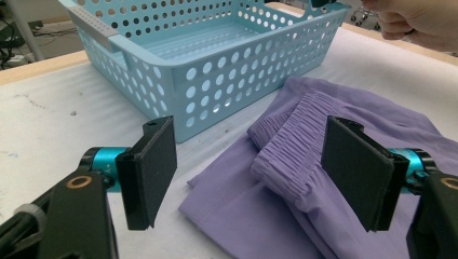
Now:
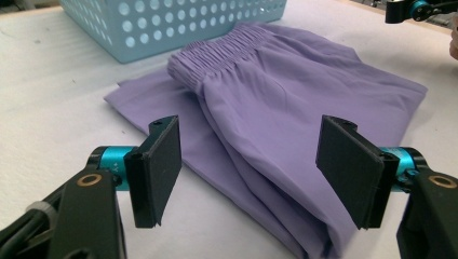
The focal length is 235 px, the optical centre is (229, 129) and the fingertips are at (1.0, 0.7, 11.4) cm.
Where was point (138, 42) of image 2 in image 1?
[198, 120]
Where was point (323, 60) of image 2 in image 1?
[401, 135]
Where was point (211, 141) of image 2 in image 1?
out of view
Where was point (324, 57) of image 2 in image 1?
[402, 131]
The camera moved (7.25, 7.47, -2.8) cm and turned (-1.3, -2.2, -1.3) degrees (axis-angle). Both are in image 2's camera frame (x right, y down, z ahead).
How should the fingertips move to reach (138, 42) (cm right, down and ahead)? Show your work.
Match in image 1: (198, 120)
Lens distortion: small
Corrected for the turn = (198, 120) rotated by (1.3, 2.2, 1.3) degrees = (207, 114)
Disparity in y = 114 - 42 = 72 px
Pixels from centre = 114 - 129 = -15 px
Depth = (focal length * move down - pixels from centre * move ahead) / disparity = (235 * 7.47 - (-15) * (-2.8)) / 72 = (1755.45 - 42) / 72 = 1713.45 / 72 = 23.8 cm
Right of the camera = (x - centre x) * depth / focal length = (138 - 229) * 23.8 / 235 = -9.2 cm
Down from the camera = (y - centre y) * depth / focal length = (42 - 129) * 23.8 / 235 = -8.8 cm
From the fingertips = (right, down, depth) - fingertips = (-9.2, -8.8, 23.8) - (1.0, 0.7, 11.4) = (-10.2, -9.5, 12.4) cm
Would the fingertips close on that exact spot? no
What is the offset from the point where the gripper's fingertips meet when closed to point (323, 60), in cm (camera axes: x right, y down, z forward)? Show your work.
Match in image 1: (401, 135)
Lens distortion: small
Corrected for the turn = (401, 135) rotated by (1.3, 2.2, 1.3) degrees = (415, 134)
Disparity in x = 415 - 323 = 92 px
Pixels from centre = 415 - 229 = 186 px
Depth = (focal length * move right - pixels from centre * move ahead) / disparity = (235 * 7.25 - 186 * (-2.8)) / 92 = (1703.75 - (-520.8)) / 92 = 2224.55 / 92 = 24.2 cm
Right of the camera = (x - centre x) * depth / focal length = (323 - 229) * 24.2 / 235 = 9.7 cm
Down from the camera = (y - centre y) * depth / focal length = (60 - 129) * 24.2 / 235 = -7.1 cm
From the fingertips = (right, down, depth) - fingertips = (9.7, -7.1, 24.2) - (1.0, 0.7, 11.4) = (8.7, -7.8, 12.8) cm
Would the fingertips close on that exact spot? no
